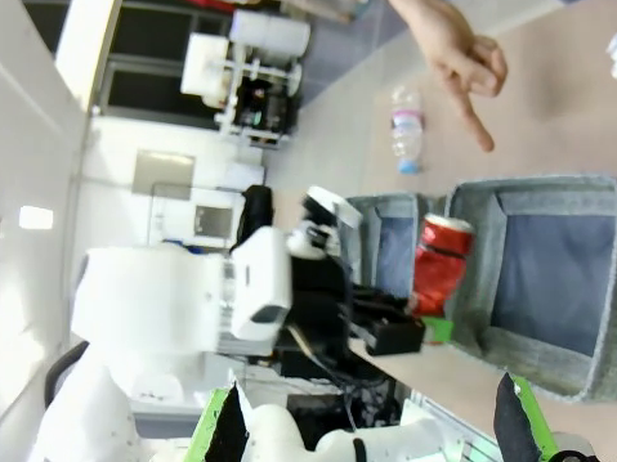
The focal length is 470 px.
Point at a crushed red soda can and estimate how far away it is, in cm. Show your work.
Position in the image: (445, 245)
Edges: (415, 261), (462, 274)
Size in the image = √((462 − 415)² + (274 − 261)²) = 49 px
Real size ≈ 4.9 cm
Distance from the camera = focal length × real size ÷ size in the image = 470 × 4.9 ÷ 49 = 47.0 cm
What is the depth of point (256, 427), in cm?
86.1
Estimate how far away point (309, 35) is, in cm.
463.2
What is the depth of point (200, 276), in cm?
37.7
